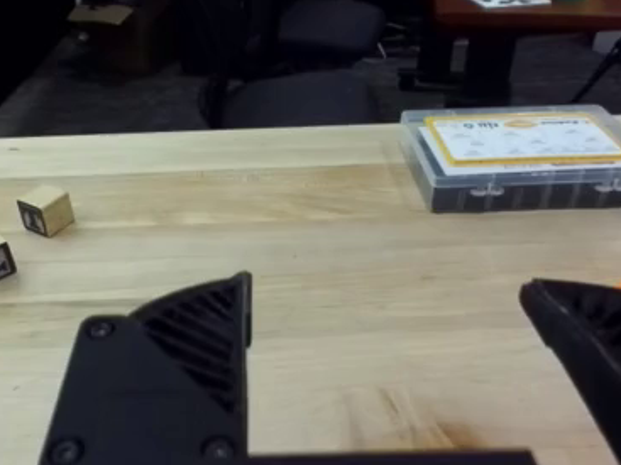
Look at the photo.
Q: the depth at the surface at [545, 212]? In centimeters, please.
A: 54.1 centimeters
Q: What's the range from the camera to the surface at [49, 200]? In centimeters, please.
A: 48.4 centimeters
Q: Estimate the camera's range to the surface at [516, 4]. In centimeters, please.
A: 144.8 centimeters
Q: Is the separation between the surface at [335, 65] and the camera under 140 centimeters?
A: No
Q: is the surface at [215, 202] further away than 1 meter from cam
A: No
